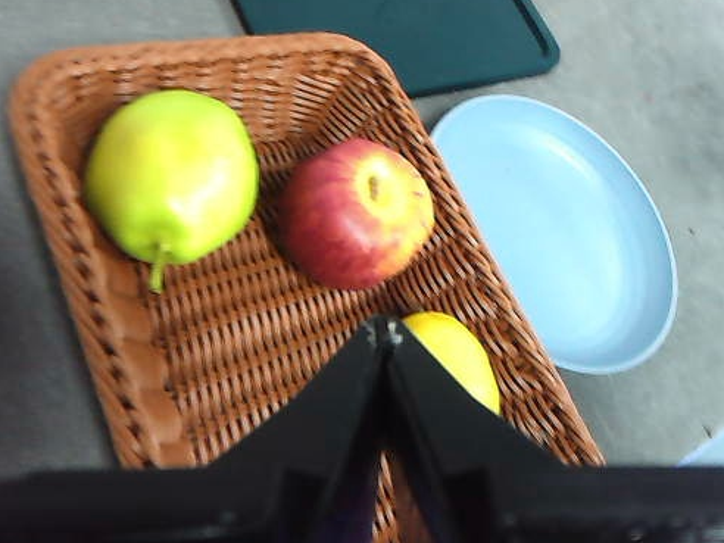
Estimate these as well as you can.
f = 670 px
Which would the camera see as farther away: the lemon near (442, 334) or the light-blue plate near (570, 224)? The light-blue plate is the more distant one.
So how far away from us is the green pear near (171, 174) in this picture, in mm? 271 mm, roughly.
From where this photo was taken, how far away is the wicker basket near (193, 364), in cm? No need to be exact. It's 31 cm away.
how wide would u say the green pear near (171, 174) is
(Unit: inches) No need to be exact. roughly 3 in
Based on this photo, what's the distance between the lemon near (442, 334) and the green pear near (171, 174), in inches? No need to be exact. Roughly 5 in.
